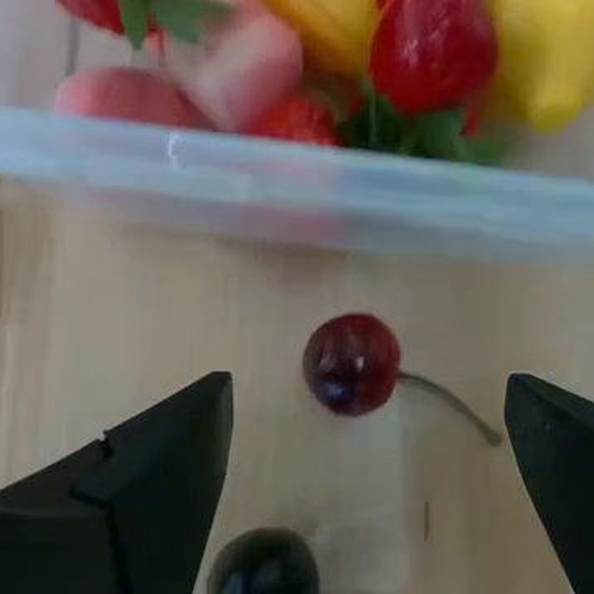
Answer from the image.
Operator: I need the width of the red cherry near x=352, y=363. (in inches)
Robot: Best guess: 0.9 inches.
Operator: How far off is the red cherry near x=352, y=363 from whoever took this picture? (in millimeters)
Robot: Its depth is about 118 millimeters.
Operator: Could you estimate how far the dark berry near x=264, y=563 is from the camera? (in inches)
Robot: The camera is 4.3 inches from the dark berry near x=264, y=563.
